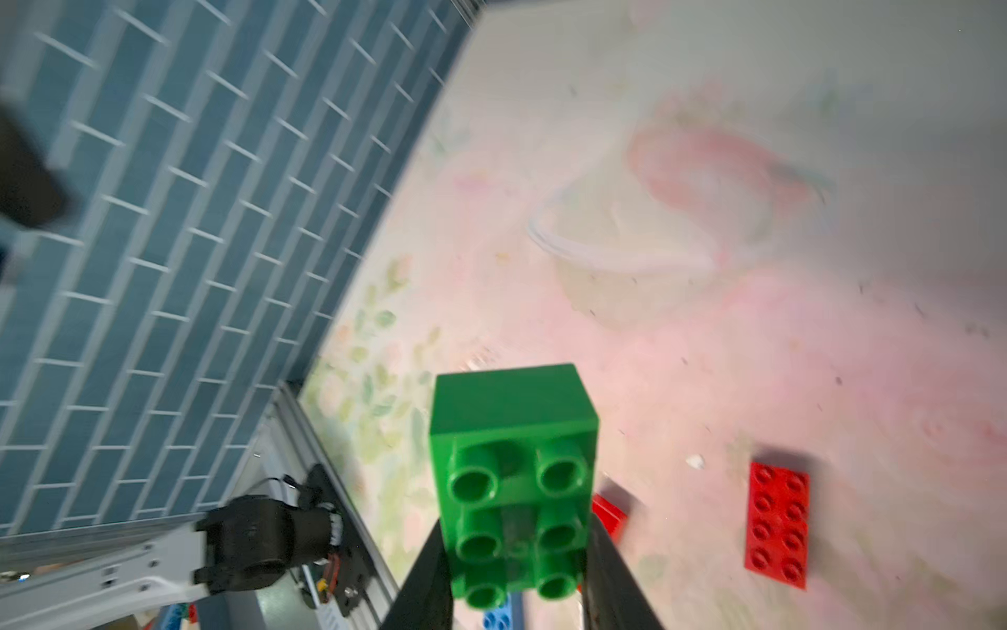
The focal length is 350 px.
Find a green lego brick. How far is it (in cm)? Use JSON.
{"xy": [512, 421], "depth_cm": 6.9}
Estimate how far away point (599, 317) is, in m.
0.35
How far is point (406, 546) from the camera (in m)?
0.42
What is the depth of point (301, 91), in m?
0.52
